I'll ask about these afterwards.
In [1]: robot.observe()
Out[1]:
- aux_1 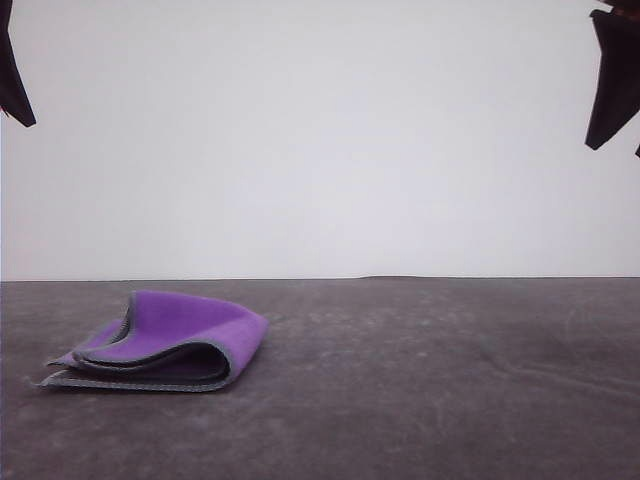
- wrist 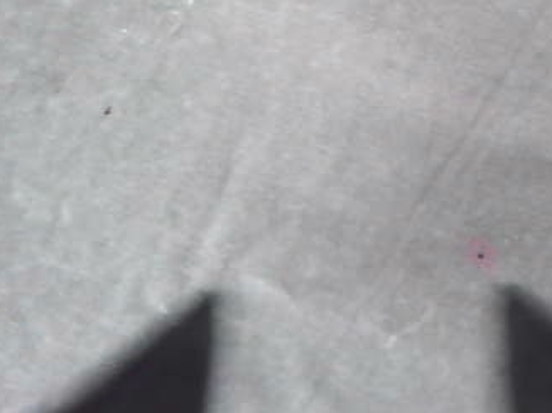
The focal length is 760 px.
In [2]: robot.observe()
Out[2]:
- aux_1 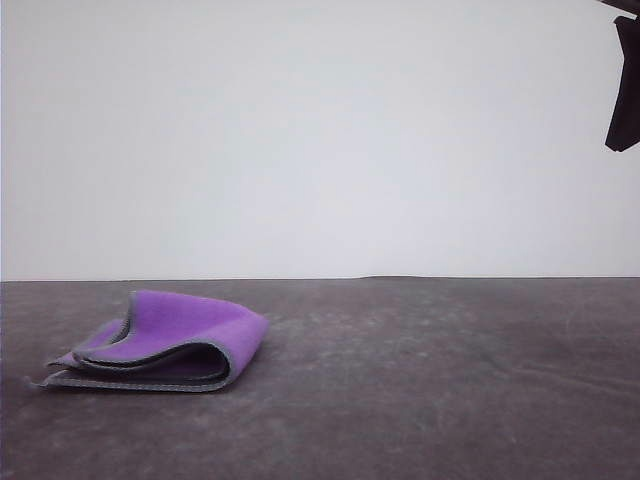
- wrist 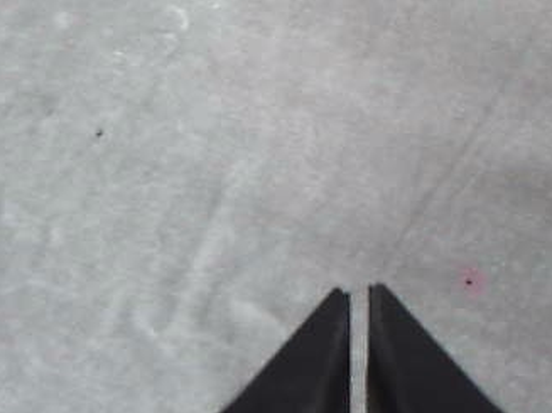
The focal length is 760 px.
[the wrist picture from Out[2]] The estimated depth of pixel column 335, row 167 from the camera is 29.8 cm.
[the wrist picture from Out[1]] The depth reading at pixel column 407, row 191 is 28.5 cm.
